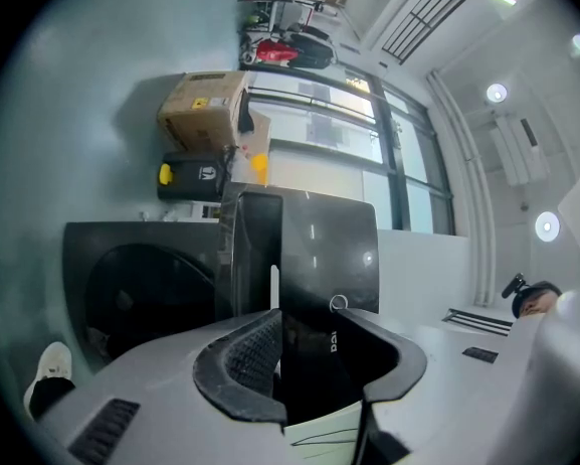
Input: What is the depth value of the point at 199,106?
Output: By my estimate, the point at 199,106 is 63 cm from the camera.
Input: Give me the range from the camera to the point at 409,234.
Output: The depth of the point at 409,234 is 150 cm.
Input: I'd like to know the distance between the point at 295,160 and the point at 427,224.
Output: In the real scene, the point at 295,160 and the point at 427,224 are separated by 247 cm, point to point.
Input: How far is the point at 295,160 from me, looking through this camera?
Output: In camera coordinates, the point at 295,160 has a depth of 168 cm.
